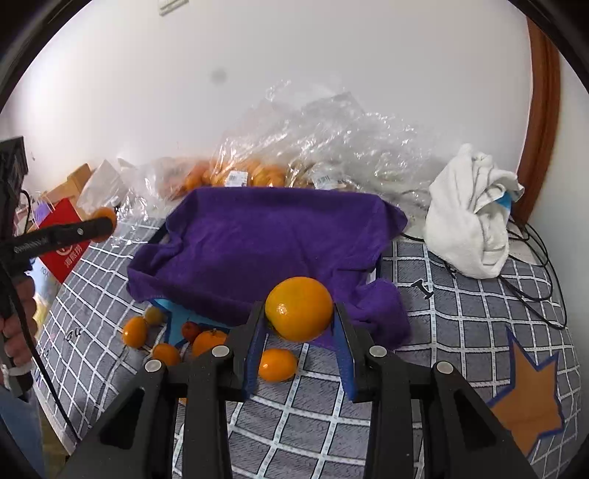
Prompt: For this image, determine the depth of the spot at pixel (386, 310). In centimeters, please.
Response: Around 18.3 centimeters

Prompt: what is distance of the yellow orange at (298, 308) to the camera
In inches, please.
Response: Around 4.1 inches

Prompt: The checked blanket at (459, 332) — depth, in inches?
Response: Around 7.3 inches

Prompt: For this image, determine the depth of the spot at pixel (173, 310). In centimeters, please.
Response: Around 24.9 centimeters

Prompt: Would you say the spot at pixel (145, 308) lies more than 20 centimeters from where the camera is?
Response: Yes

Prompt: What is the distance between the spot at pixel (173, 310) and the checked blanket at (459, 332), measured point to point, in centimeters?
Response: Around 33.8 centimeters

